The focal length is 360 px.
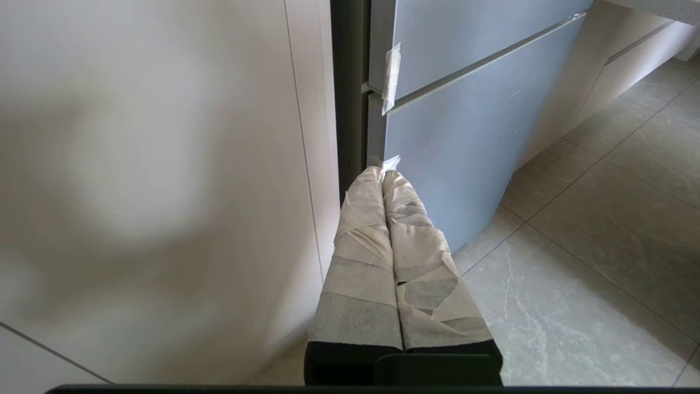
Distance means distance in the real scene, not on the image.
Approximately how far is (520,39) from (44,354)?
89.4 centimetres

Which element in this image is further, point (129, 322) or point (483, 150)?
point (483, 150)

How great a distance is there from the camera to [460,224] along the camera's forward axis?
42.03 inches

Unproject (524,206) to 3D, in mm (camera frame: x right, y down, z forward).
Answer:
(703, 24, 1434)

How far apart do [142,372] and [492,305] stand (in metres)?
0.988

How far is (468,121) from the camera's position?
0.701 meters

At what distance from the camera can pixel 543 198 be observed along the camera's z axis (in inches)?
57.59

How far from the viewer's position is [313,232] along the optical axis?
2.293 feet

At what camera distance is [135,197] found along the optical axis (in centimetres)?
40.8

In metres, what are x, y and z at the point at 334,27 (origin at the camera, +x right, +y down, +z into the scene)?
(-0.024, -0.242, 0.494)

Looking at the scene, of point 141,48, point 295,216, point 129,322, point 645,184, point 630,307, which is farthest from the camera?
point 645,184

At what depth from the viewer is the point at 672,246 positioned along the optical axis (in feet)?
4.332

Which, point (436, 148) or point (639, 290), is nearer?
point (436, 148)

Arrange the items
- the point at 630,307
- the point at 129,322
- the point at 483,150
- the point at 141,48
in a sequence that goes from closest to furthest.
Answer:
the point at 141,48 < the point at 129,322 < the point at 483,150 < the point at 630,307

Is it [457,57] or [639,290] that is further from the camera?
[639,290]

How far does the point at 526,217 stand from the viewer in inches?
54.94

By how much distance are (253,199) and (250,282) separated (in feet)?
0.637

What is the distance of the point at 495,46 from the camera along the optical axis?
620 millimetres

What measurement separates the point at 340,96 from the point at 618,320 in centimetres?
117.3

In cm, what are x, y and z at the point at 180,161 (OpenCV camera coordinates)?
(-20.3, -4.7, 42.1)

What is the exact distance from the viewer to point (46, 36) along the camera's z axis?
281 mm

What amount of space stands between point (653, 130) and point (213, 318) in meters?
2.197

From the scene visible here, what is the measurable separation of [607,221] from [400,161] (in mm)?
1218
